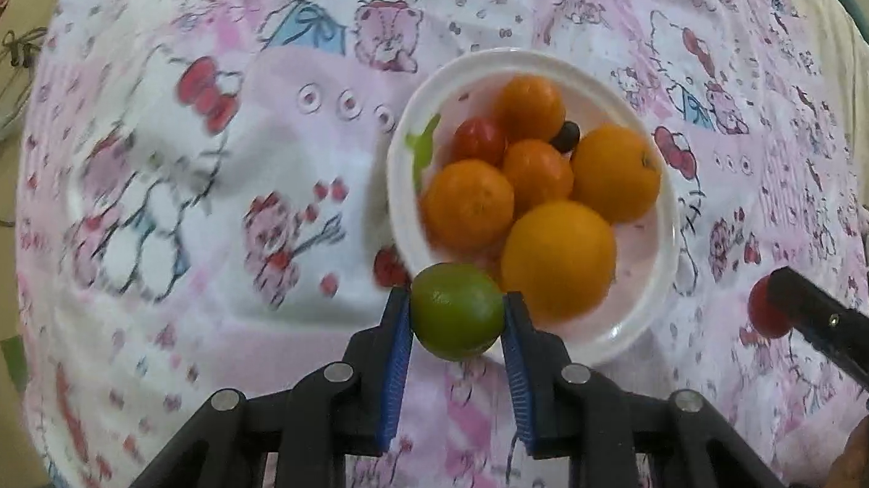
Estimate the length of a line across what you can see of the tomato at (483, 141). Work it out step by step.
True size ~ 2.9 cm
Edges: (453, 137), (506, 144)
Apparent size = sqrt((506 - 453)**2 + (144 - 137)**2) = 53 px
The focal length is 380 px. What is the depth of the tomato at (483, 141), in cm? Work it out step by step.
Distance = focal length * true size / apparent size = 380 * 2.9 / 53 = 20.8 cm
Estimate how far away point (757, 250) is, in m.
0.278
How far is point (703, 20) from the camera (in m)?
0.337
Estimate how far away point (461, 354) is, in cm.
11.1
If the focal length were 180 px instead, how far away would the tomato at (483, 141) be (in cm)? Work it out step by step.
Distance = focal length * true size / apparent size = 180 * 2.9 / 53 = 9.8 cm
